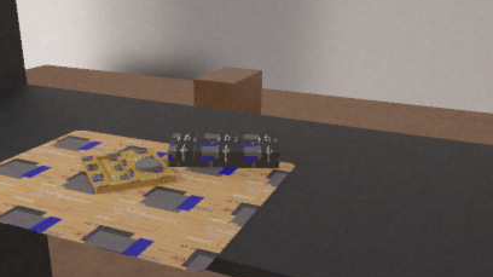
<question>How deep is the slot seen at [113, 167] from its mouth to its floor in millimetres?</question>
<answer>approx. 8 millimetres</answer>
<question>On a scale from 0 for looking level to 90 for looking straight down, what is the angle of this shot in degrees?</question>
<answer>approx. 18°</answer>
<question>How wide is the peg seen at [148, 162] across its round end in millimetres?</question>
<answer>approx. 50 millimetres</answer>
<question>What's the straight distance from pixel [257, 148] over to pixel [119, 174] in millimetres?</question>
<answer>approx. 280 millimetres</answer>
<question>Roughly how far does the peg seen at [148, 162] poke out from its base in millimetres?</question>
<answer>approx. 9 millimetres</answer>
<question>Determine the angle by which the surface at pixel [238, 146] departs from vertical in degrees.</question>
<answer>approx. 88°</answer>
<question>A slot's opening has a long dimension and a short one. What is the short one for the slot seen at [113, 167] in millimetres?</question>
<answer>approx. 41 millimetres</answer>
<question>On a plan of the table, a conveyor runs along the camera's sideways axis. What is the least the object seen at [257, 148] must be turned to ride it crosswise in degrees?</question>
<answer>approx. 89°</answer>
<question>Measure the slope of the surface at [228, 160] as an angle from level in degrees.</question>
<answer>approx. 90°</answer>
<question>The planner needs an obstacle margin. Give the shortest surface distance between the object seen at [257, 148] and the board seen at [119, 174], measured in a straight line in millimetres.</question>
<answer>approx. 9 millimetres</answer>
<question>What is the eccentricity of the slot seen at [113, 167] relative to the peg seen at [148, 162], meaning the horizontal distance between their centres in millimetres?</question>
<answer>approx. 68 millimetres</answer>
